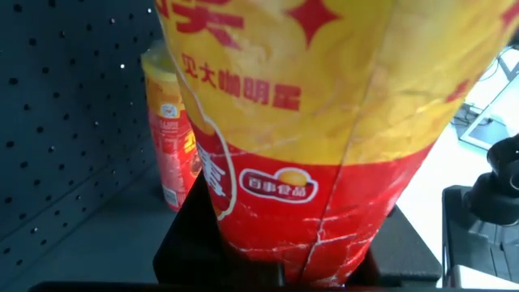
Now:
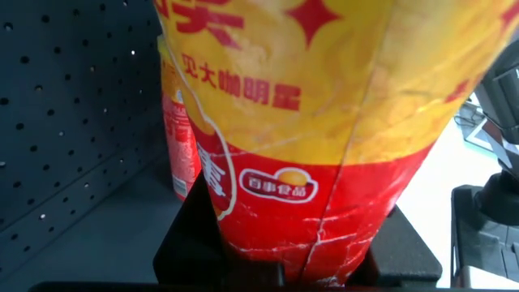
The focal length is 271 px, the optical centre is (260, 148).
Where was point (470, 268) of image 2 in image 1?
[460, 268]
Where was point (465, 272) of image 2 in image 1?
[455, 272]
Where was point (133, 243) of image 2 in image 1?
[125, 253]
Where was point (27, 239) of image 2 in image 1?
[19, 253]
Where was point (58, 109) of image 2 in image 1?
[47, 125]
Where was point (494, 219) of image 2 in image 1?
[483, 218]
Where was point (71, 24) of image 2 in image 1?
[58, 44]
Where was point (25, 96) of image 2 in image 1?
[14, 115]
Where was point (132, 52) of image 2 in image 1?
[121, 65]
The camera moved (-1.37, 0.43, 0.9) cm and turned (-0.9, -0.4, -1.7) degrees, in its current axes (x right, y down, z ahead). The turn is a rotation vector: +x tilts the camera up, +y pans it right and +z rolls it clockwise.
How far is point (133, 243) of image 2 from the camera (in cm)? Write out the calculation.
Same point in image 1: (125, 253)
Lens distortion: small
Corrected for the turn = (125, 253) rotated by (0.9, 0.4, 1.7) degrees = (125, 244)
Disparity in x = 125 - 133 = -8 px, too small to triangulate
Depth by eye ~ 30.0 cm
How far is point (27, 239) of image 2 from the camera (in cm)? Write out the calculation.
Same point in image 1: (19, 253)
Lens distortion: small
Corrected for the turn = (19, 253) rotated by (0.9, 0.4, 1.7) degrees = (21, 240)
Disparity in x = 21 - 27 = -6 px, too small to triangulate
Depth by eye ~ 26.1 cm
